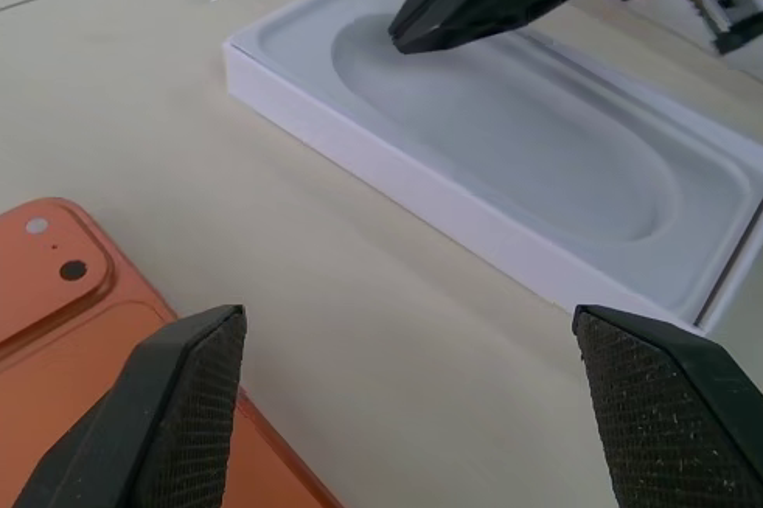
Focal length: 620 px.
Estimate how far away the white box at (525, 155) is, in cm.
20.4
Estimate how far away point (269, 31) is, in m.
0.22
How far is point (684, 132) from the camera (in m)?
0.22
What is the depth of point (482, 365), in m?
0.17
